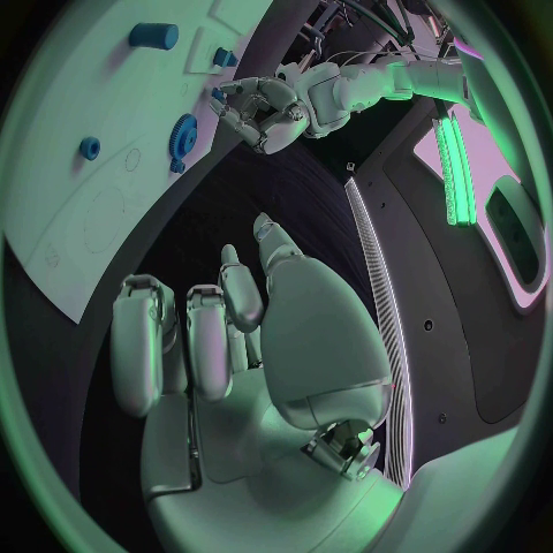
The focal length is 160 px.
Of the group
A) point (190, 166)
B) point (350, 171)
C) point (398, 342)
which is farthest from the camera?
point (350, 171)

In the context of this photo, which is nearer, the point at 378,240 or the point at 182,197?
the point at 182,197

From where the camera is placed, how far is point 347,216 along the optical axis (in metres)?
2.187

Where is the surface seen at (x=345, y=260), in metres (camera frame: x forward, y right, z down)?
(1.526, 0.762, -0.127)

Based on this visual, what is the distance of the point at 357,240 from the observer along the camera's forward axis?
2.051 meters

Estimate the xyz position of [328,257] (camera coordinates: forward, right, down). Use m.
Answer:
(1.338, 0.506, -0.134)

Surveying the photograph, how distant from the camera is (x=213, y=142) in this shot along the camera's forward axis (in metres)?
0.352

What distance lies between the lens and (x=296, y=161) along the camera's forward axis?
1.794m

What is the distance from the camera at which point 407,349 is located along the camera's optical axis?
1063 mm

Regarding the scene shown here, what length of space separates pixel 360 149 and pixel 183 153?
10.832ft

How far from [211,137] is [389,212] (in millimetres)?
2265

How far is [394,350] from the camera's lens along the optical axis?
3.837 ft

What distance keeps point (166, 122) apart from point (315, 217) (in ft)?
4.867

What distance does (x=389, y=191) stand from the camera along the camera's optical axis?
1.749 meters

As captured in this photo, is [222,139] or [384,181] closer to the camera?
[222,139]

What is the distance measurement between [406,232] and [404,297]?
651 mm

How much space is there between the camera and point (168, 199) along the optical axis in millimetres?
280

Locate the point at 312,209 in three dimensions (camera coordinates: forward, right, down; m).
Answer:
(1.510, 0.413, -0.552)

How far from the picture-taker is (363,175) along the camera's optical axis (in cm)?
240.1

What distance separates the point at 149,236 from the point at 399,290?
193.9 centimetres

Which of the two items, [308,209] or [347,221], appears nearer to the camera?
[308,209]

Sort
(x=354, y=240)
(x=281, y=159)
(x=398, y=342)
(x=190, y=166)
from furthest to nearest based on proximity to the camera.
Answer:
(x=354, y=240) → (x=281, y=159) → (x=398, y=342) → (x=190, y=166)

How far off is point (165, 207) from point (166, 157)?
0.124 metres
